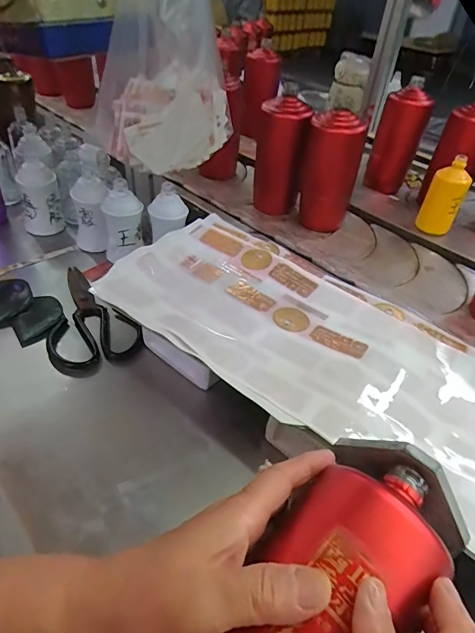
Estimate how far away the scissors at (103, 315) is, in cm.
50.3
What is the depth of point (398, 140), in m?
0.734
